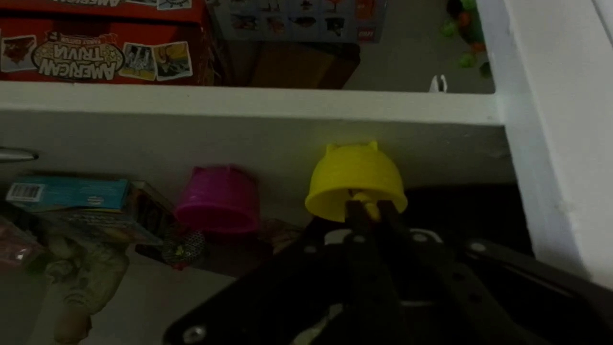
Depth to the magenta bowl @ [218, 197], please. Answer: 22.4 centimetres
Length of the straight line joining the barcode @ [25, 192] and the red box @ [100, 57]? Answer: 20.1 centimetres
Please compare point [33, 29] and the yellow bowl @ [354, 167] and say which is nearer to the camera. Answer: the yellow bowl @ [354, 167]
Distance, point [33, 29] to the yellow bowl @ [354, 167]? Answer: 42.0 centimetres
